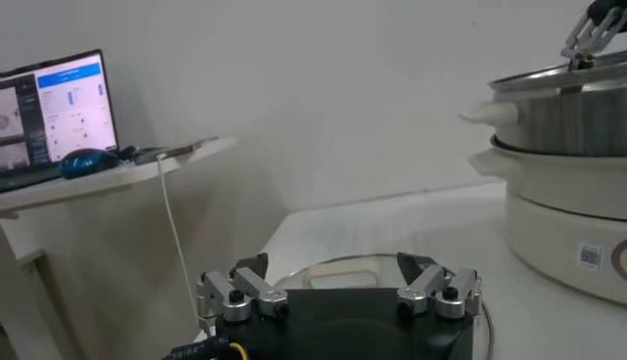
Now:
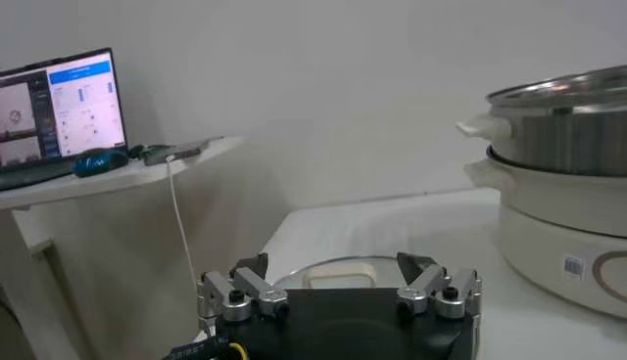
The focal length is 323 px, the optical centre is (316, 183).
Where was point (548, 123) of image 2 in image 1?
[556, 104]
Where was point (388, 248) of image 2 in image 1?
[391, 247]
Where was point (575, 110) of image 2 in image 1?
[585, 87]
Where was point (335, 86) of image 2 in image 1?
[331, 83]
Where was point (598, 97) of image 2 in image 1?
[610, 72]
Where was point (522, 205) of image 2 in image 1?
[531, 194]
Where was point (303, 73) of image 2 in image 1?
[298, 71]
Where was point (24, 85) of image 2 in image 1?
[12, 89]
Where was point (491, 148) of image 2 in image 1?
[495, 137]
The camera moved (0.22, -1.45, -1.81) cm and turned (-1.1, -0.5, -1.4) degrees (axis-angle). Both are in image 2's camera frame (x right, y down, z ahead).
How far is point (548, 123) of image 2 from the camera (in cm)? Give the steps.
Match in image 1: (556, 104)
Lens distortion: small
Without the rotation = (556, 104) rotated by (1.1, 0.5, 1.4) degrees = (564, 103)
Disparity in y = 103 - 123 = -20 px
Pixels from centre = 103 - 183 = -80 px
Depth = (focal length × move down - pixels from centre × move ahead) / disparity = (323 × (-1.45) - (-80) × (-1.81)) / (-20) = (-468.35 - 144.8) / (-20) = -613.15 / (-20) = 30.7 cm
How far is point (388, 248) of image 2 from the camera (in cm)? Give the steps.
Match in image 1: (391, 247)
Lens distortion: small
Without the rotation = (391, 247) rotated by (1.1, 0.5, 1.4) degrees = (392, 243)
Disparity in y = 243 - 248 = -5 px, too small to triangulate
Estimated depth ≈ 53.1 cm
